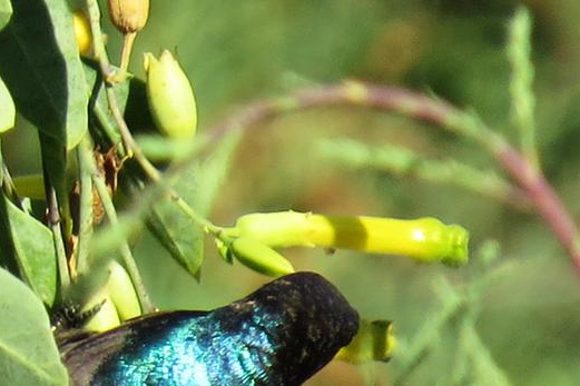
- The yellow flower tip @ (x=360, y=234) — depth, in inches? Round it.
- Roughly 15 in.
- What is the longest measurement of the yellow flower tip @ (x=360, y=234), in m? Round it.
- It measures roughly 0.04 m.
